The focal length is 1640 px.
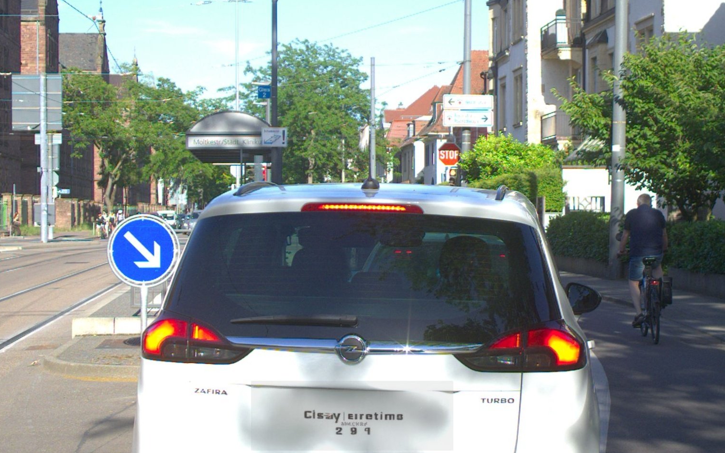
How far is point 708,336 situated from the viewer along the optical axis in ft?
69.0

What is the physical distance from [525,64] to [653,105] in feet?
122

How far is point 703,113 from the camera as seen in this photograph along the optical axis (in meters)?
30.1

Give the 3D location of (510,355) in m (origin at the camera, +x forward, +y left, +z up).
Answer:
(5.83, -0.53, -0.46)

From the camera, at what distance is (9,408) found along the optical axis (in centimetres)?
1254

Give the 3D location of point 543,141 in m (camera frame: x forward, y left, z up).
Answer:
(59.65, -6.59, 3.05)

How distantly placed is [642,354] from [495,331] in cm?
1265

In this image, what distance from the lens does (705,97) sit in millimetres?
30815

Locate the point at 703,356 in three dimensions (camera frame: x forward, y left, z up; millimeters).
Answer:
(18078, -3758, -1424)

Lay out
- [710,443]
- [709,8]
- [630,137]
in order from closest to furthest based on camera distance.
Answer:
1. [710,443]
2. [630,137]
3. [709,8]

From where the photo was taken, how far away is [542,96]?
220 ft

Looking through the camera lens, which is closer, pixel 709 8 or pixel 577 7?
pixel 709 8

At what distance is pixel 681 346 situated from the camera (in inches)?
764

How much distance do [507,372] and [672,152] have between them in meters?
29.4

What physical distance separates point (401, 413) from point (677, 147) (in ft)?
97.1

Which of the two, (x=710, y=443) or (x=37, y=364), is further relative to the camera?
(x=37, y=364)

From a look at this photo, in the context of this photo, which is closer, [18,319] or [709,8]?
[18,319]

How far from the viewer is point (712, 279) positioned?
2921cm

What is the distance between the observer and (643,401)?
13.7m

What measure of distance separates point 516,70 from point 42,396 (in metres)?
62.0

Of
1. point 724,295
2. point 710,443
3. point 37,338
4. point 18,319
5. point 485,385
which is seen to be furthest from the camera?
point 724,295

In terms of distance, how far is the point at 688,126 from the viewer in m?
33.5

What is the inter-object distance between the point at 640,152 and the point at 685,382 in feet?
65.3
